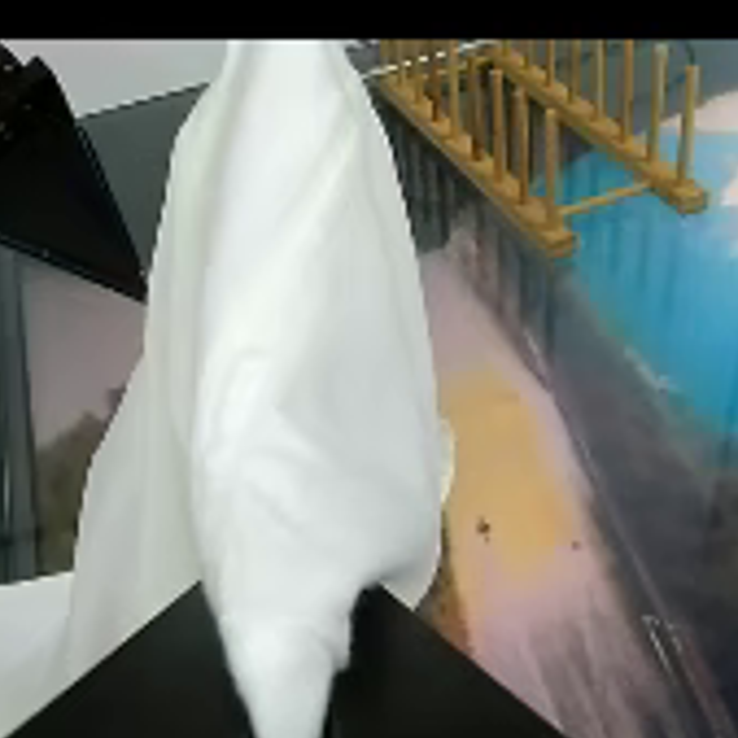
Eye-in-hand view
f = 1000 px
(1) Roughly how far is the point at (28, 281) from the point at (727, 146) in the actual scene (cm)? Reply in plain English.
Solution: Roughly 53.5 centimeters in a straight line.
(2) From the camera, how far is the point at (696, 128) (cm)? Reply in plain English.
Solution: It's 80.5 centimeters away.
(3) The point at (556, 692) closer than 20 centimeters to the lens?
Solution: No
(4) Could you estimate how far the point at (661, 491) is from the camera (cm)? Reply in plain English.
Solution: The depth is 52.4 centimeters.
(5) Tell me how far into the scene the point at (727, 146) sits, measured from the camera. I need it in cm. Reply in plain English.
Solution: That's 77.8 centimeters.
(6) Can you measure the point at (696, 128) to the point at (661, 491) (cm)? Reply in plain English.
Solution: About 38.4 centimeters apart.
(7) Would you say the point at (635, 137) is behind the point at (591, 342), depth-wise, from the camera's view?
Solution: Yes
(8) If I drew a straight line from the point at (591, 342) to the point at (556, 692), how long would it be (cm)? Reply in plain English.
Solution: The distance is about 24.9 centimeters.
